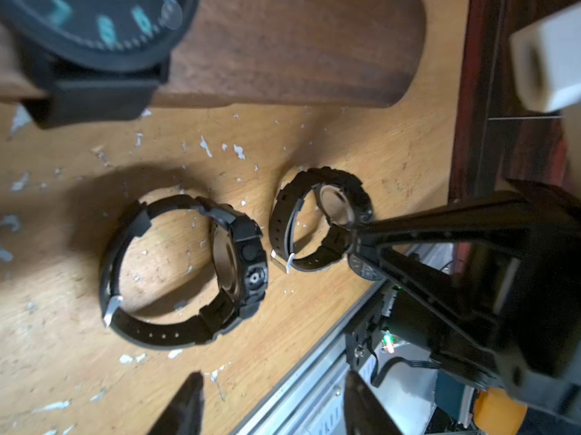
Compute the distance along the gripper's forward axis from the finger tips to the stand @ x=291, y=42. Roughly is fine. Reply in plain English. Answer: Around 43 mm to go.
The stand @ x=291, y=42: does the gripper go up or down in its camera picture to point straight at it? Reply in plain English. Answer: Up, in the camera frame.
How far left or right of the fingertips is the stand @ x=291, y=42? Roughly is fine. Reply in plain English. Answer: From here, 7 mm right.
